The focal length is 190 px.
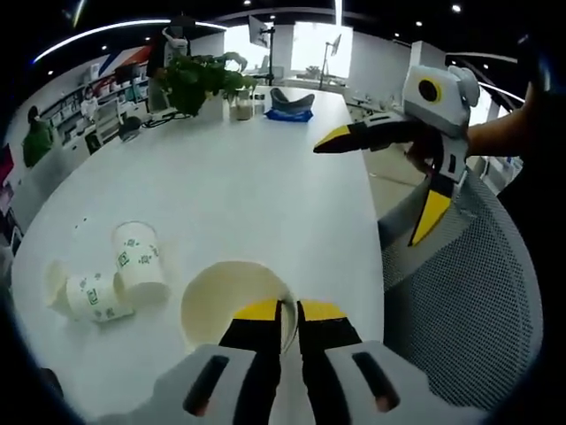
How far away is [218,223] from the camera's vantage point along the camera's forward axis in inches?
10.65

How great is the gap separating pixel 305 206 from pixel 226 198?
136 millimetres

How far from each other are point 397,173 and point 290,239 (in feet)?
7.591

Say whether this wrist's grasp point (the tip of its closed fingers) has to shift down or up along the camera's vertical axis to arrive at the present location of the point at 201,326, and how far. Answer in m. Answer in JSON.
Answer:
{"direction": "down", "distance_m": 0.022}

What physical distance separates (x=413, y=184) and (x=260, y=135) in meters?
2.135

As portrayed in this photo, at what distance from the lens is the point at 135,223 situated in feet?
0.575

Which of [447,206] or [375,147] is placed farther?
[375,147]

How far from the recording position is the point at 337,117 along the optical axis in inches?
29.36

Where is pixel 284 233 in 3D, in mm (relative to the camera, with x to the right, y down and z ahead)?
(-4, 30, 266)

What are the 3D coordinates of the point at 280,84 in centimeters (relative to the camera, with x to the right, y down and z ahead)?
(-11.7, -236.8, 290.9)

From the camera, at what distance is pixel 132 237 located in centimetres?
16.1

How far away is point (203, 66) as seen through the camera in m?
0.447

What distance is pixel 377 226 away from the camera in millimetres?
285

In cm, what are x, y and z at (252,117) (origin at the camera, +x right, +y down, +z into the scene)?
(-13.7, -37.4, 66.7)

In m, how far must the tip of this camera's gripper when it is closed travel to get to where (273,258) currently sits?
0.112

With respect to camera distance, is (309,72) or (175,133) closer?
(175,133)

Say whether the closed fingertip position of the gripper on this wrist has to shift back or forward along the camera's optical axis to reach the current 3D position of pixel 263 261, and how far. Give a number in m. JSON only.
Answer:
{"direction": "forward", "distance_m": 0.106}

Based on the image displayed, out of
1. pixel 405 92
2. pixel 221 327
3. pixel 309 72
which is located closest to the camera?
pixel 221 327

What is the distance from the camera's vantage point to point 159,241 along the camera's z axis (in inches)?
9.28

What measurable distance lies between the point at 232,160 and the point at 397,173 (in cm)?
227.4

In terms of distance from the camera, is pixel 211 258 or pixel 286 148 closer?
pixel 211 258

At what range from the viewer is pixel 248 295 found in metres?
0.119

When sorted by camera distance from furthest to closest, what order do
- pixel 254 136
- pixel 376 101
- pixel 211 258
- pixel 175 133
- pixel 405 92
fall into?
pixel 376 101
pixel 175 133
pixel 254 136
pixel 211 258
pixel 405 92

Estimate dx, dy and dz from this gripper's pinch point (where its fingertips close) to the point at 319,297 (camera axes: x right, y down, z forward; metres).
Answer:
(0.040, 0.048, 0.075)

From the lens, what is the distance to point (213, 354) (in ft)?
0.159

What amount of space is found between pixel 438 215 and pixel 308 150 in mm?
393

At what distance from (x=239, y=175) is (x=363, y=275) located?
287 millimetres
